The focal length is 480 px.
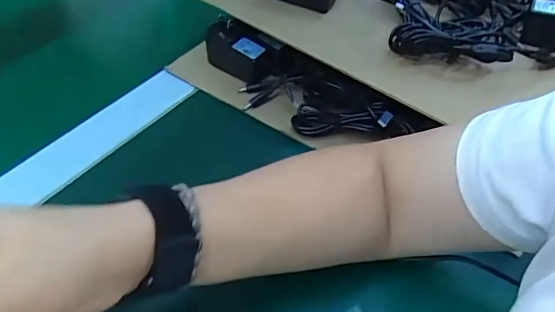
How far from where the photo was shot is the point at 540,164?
23.6 centimetres

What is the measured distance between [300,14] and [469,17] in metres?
0.166

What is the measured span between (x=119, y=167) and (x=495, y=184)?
379mm

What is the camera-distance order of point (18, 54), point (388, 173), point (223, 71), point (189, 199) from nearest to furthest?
point (189, 199) → point (388, 173) → point (223, 71) → point (18, 54)

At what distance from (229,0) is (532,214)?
0.376 m

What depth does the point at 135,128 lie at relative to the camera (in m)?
0.488

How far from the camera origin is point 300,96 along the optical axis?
0.484 metres

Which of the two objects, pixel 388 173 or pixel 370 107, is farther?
pixel 370 107

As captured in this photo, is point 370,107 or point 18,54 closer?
point 370,107

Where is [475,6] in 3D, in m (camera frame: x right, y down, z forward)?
(0.193, -0.146, 0.461)

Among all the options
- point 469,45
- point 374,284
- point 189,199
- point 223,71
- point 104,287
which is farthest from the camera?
point 223,71

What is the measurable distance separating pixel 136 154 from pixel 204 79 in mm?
107

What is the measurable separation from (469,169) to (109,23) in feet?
3.559

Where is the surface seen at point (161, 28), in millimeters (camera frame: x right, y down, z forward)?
(-286, -316, 1176)

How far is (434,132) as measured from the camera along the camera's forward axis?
1.080 ft

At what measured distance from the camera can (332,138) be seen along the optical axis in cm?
45.7

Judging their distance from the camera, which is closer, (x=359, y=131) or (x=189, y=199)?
(x=189, y=199)

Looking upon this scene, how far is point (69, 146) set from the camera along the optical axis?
1.519ft

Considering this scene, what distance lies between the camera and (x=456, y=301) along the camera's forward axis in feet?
1.164

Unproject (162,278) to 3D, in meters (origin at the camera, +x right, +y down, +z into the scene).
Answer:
(-0.058, 0.062, 0.244)

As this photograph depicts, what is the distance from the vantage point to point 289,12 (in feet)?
1.596

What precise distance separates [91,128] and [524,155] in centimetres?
38.7

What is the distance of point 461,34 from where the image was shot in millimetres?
421
